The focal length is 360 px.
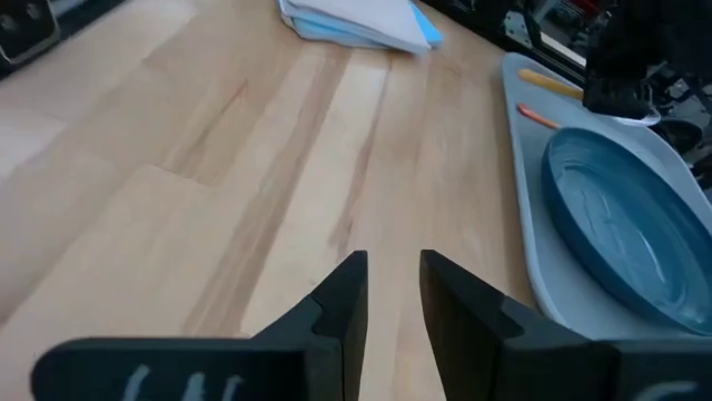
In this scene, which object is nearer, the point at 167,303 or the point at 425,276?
the point at 425,276

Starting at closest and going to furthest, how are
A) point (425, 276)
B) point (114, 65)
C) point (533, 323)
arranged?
point (533, 323)
point (425, 276)
point (114, 65)

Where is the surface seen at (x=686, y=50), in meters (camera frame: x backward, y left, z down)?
(-0.299, -0.274, -0.127)

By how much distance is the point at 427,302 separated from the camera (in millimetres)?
96

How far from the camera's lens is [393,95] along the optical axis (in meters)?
0.364

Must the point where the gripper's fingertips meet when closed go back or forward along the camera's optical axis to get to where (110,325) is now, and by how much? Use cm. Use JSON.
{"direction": "forward", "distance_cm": 5.6}

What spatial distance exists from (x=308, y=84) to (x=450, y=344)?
0.923 feet

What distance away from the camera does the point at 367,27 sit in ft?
1.240

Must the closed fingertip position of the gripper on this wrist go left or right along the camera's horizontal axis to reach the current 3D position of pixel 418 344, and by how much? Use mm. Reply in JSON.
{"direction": "right", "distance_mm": 28}

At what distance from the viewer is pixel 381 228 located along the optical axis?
0.861 feet

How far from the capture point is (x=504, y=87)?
1.449 feet

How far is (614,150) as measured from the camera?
440mm

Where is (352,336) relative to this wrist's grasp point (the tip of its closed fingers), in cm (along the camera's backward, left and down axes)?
(4.2, 1.1, 0.6)

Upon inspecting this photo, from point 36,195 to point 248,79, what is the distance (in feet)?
0.537

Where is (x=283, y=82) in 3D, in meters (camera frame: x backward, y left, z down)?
(-0.306, 0.062, -0.102)

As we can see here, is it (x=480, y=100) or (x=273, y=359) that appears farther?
(x=480, y=100)

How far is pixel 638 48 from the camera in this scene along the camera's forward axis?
35.2 centimetres

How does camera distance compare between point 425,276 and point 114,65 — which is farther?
point 114,65

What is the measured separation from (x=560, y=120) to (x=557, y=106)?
0.035 metres

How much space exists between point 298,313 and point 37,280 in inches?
6.54

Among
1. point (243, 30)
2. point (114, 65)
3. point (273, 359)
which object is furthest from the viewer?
point (243, 30)

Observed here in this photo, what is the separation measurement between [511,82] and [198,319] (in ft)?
1.488

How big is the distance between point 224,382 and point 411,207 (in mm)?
257

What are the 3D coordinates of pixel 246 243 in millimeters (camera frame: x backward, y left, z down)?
(-215, 65, 24)

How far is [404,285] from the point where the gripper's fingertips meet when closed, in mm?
142

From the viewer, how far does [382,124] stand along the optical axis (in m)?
0.330

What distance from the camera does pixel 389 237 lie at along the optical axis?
261 mm
